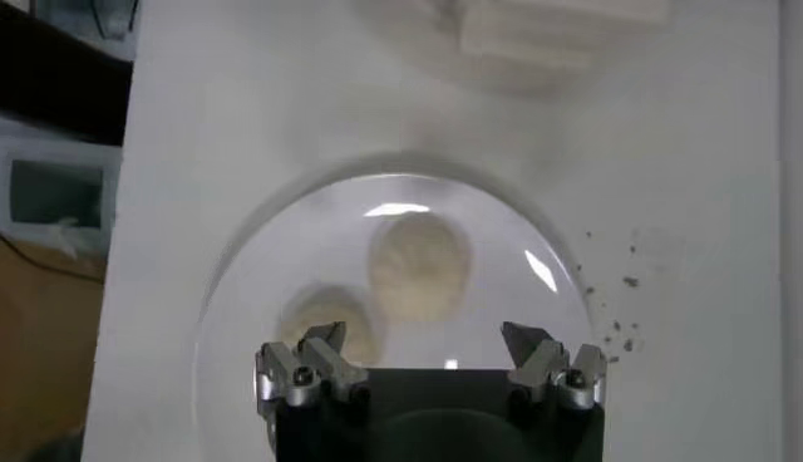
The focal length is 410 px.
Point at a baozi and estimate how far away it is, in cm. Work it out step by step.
Position in the image: (419, 265)
Endpoints: (419, 214), (419, 320)
Apparent size = 320 - 214 = 106 px
Real size ~ 8.8 cm
Depth = focal length * real size / apparent size = 410 * 8.8 / 106 = 34.0 cm
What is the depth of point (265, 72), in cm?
34.9
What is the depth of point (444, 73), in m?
0.363
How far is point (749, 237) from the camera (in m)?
0.379
